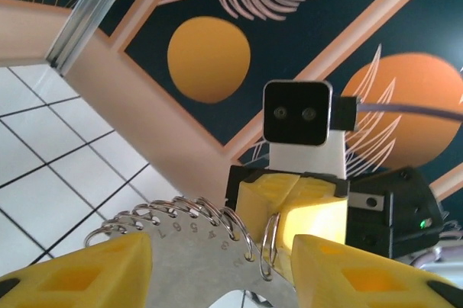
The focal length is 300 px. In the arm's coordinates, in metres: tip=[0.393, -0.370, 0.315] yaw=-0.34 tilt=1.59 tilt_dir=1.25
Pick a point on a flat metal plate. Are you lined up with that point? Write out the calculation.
Flat metal plate: at (188, 258)
Going straight down, the gripper lands: below the image
Offset right in the image ≈ 0.006 m
Offset up in the image ≈ 0.019 m
Image right, in the arm's axes = (cos(yaw), sin(yaw)) = (cos(-0.34), sin(-0.34)) = (0.943, -0.333)
Image up, in the arm's axes = (-sin(yaw), cos(yaw)) = (0.333, 0.943)
Move = offset right · image right + offset up · image up = 0.006 · (0.943, -0.333) + 0.019 · (0.333, 0.943) = (0.012, 0.016) m
Target = tip + move = (0.393, -0.370) + (0.012, 0.016) = (0.405, -0.354) m
Distance to move = √(0.012² + 0.016²) = 0.02000 m
Lined up (within 0.02 m)? 0.02000 ≥ 0.02, so no
